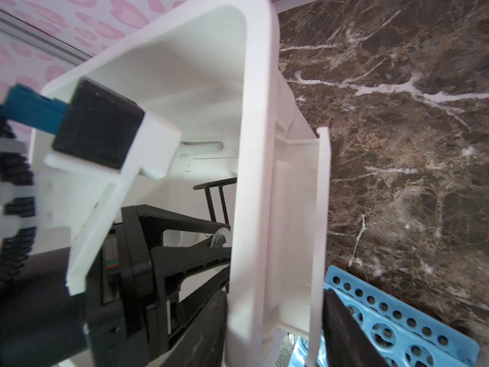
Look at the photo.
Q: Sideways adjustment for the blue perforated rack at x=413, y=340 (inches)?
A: right 4.0
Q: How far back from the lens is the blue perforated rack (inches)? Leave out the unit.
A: 5.8
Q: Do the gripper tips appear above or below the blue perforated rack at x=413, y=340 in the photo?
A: above
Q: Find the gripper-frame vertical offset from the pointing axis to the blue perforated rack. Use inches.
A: down 2.8
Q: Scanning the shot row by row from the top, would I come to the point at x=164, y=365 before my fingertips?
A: no
